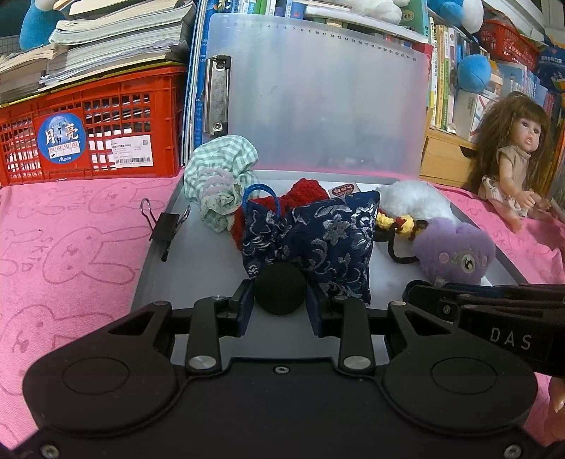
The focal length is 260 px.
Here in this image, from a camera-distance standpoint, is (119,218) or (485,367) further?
(119,218)

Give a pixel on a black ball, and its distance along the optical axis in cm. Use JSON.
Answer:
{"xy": [280, 289], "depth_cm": 14.8}

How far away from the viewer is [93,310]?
0.14 metres

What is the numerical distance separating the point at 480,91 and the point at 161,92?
53.1 cm

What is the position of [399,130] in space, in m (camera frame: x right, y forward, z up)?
(0.178, 0.353, 0.139)

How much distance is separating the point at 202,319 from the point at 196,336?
10mm

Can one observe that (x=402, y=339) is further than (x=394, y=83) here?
No

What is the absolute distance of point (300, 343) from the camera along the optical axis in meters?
0.14

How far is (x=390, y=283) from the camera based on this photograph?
19.4 cm

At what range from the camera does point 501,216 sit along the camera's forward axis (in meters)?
0.34

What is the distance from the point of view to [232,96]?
0.954 ft

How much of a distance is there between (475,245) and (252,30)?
333 mm

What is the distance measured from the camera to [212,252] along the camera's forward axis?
0.661 feet

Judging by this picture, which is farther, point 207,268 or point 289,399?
point 207,268

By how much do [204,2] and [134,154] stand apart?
22.2 cm

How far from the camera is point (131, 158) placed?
30.7cm

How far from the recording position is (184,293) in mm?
163

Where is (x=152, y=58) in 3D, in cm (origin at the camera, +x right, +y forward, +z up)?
(-14.5, 22.7, 18.4)
